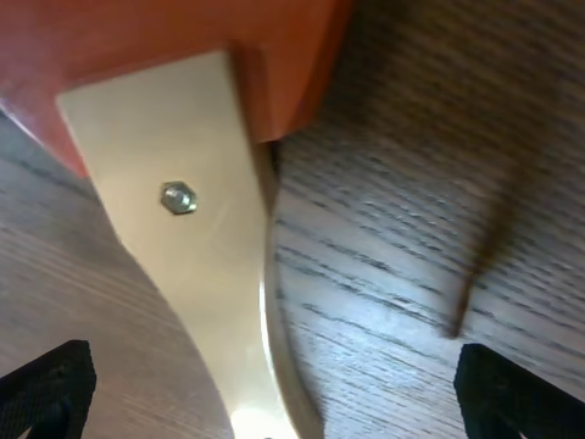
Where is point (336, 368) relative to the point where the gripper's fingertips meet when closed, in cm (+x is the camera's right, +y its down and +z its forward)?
(1.8, 1.0, 2.3)

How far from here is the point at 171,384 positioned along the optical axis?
5.10 inches

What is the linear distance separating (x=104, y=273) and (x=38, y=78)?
58mm

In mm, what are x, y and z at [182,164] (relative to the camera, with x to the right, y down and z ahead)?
(-21, -10, 74)

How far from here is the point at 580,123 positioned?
80 millimetres

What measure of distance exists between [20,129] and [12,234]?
0.03m

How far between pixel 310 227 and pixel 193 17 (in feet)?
0.17

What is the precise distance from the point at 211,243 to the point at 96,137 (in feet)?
0.10

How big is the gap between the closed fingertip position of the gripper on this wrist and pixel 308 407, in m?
0.04

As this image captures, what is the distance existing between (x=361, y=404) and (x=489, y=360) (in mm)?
52

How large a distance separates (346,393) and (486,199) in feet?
0.23

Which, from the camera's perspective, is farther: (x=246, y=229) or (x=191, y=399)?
(x=191, y=399)

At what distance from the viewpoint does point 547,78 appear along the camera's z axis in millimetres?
77

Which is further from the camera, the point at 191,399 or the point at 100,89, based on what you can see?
the point at 191,399

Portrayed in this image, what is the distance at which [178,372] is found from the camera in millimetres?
126

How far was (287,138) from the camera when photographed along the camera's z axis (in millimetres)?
87

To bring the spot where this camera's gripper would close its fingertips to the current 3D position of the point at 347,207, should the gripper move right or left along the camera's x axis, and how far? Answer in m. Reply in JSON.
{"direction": "right", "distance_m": 0.018}

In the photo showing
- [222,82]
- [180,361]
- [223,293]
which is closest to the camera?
[222,82]

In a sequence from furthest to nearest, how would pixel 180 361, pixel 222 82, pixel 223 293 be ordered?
pixel 180 361 > pixel 223 293 > pixel 222 82

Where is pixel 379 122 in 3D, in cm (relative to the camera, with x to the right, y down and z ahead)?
(1.8, -2.0, 8.4)

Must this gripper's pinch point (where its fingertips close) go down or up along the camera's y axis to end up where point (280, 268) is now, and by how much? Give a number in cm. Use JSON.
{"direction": "up", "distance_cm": 2.2}

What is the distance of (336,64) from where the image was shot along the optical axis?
8.0 centimetres

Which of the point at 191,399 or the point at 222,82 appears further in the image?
the point at 191,399

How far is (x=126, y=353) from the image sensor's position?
0.410ft

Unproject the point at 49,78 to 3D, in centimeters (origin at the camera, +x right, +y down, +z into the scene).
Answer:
(-4.7, -2.7, 7.3)

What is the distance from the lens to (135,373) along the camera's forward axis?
129 mm

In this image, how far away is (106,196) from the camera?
7.9 cm
